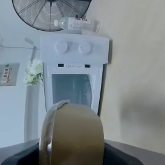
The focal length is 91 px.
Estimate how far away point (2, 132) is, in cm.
108.2
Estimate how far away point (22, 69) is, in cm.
140.3
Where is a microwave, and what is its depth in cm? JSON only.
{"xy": [74, 69], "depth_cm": 34.2}
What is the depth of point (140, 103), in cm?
19.5
